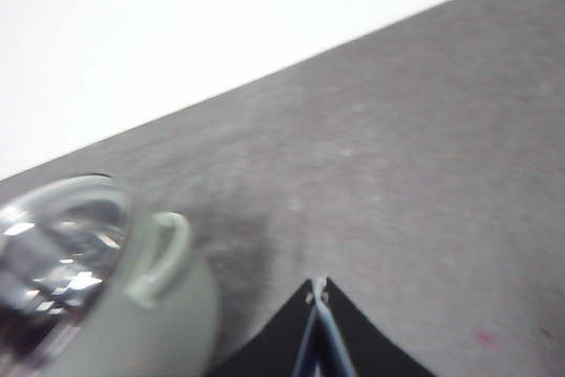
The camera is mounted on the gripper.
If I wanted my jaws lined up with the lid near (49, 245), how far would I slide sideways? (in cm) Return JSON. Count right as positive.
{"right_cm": -24.5}

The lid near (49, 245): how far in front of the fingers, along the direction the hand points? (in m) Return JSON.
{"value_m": 0.273}

